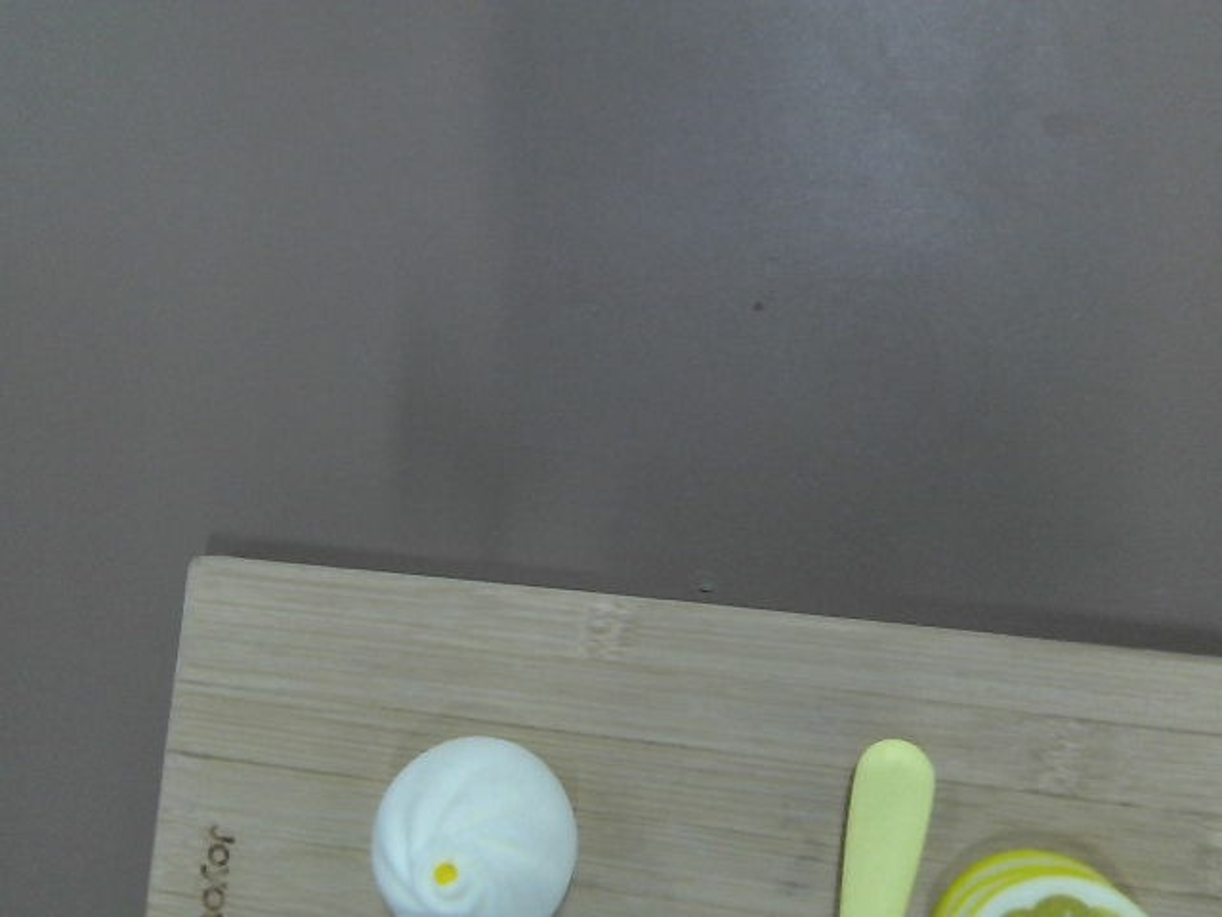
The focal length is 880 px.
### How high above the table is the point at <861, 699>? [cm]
1.8 cm.

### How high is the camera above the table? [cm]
29.3 cm.

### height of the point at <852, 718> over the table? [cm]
1.8 cm.

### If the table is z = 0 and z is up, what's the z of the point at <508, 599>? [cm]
1.7 cm.

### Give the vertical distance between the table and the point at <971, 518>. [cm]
0.0 cm.

